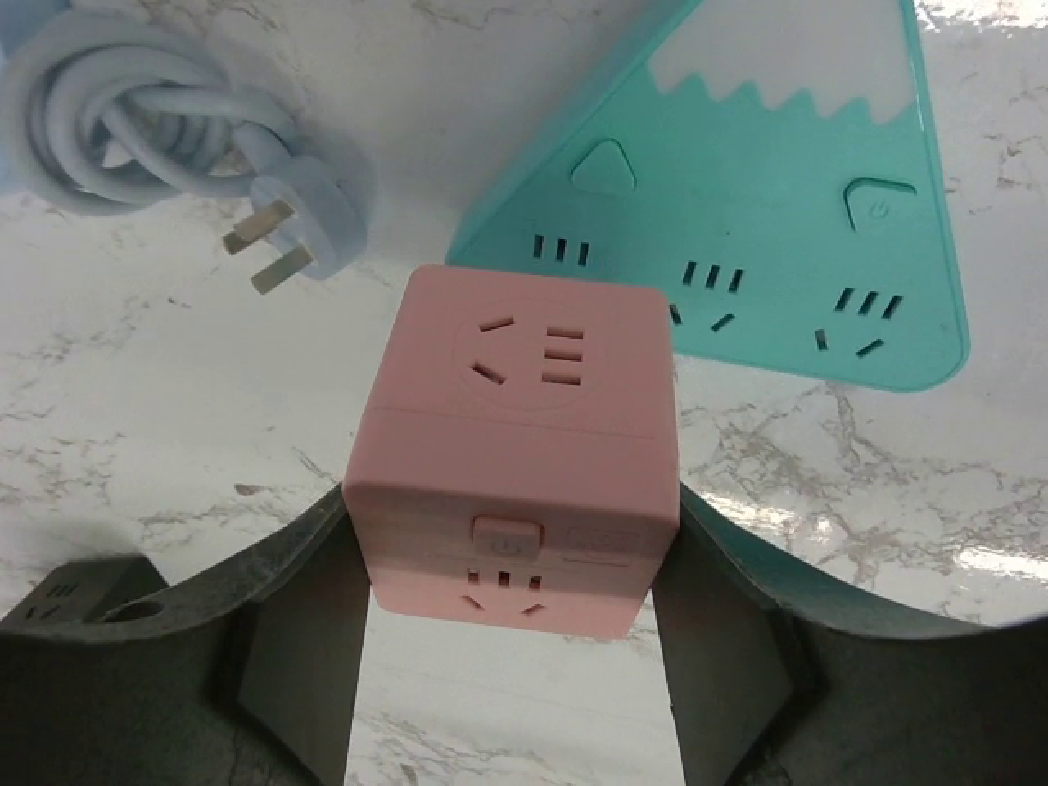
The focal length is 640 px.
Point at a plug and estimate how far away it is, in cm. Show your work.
Pixel: (303, 213)
Edges: (257, 178), (323, 279)
Size in pixels = √((323 - 257)² + (279 - 178)²) = 121 px
Actual size ≈ 3.5 cm
Depth = focal length · actual size / size in pixels = 640 · 3.5 / 121 = 18.5 cm
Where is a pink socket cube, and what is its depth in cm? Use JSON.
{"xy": [511, 492], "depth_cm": 10.7}
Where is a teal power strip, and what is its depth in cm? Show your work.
Pixel: (740, 164)
Edges: (485, 195), (944, 195)
Size in pixels = 944 - 485 = 459 px
Actual size ≈ 11.4 cm
Depth = focal length · actual size / size in pixels = 640 · 11.4 / 459 = 15.9 cm
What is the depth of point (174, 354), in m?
0.26
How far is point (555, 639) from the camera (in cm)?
31.7
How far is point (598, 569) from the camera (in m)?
0.12
